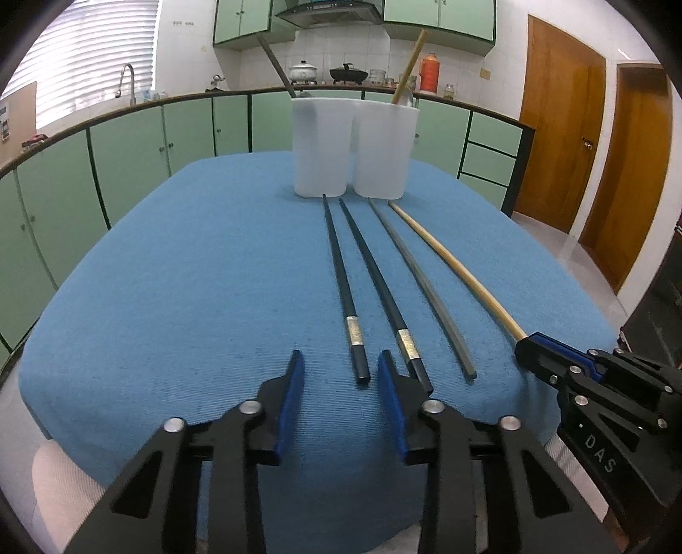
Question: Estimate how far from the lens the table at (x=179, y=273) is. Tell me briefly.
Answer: Approximately 17.3 cm.

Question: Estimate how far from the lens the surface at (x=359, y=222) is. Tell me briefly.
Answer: Approximately 25.0 cm.

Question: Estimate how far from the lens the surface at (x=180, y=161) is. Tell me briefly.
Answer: Approximately 122.4 cm.

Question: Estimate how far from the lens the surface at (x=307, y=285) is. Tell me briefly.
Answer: Approximately 17.3 cm.

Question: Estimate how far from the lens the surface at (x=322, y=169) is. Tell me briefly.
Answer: Approximately 27.5 cm.

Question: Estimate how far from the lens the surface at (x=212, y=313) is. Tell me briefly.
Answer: Approximately 14.7 cm.

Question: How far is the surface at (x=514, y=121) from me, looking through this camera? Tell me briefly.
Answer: Close to 112.7 cm.

